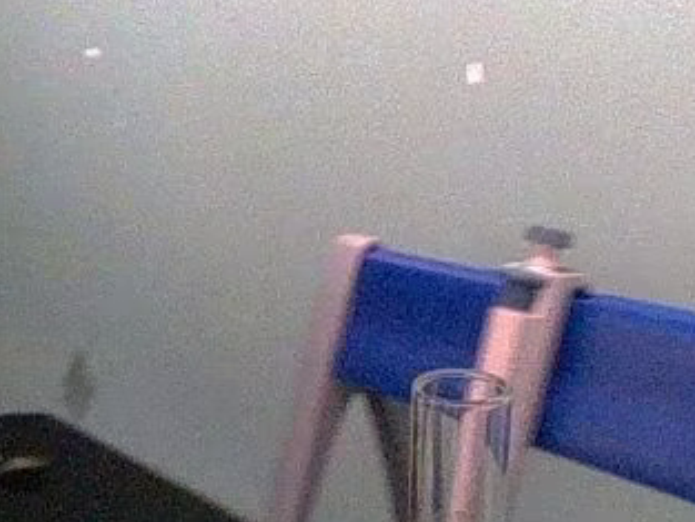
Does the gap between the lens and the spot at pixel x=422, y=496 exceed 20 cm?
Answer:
no
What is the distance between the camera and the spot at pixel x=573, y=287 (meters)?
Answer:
0.353 m
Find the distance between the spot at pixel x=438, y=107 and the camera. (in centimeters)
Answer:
53.8 cm
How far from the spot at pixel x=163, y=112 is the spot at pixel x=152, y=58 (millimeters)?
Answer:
47 mm
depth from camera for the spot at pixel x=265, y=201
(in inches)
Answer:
26.4 in
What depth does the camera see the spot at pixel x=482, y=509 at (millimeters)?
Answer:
136 mm
